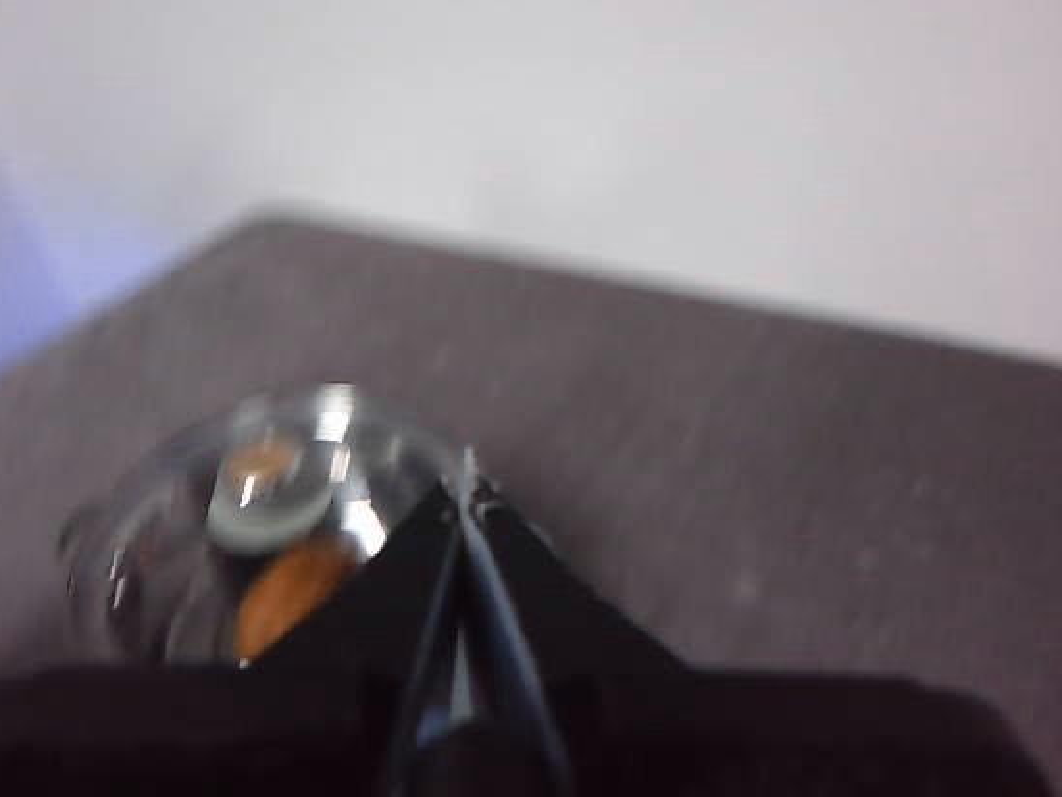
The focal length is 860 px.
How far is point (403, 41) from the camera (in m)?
0.91
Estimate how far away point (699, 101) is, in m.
0.77
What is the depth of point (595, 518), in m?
0.65
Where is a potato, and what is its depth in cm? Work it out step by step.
Location: (291, 591)
Edge pixels: (233, 646), (337, 541)
Size in pixels = √((337 − 233)² + (646 − 541)²) = 148 px
Real size ≈ 8.4 cm
Distance = focal length × real size / size in pixels = 860 × 8.4 / 148 = 48.8 cm
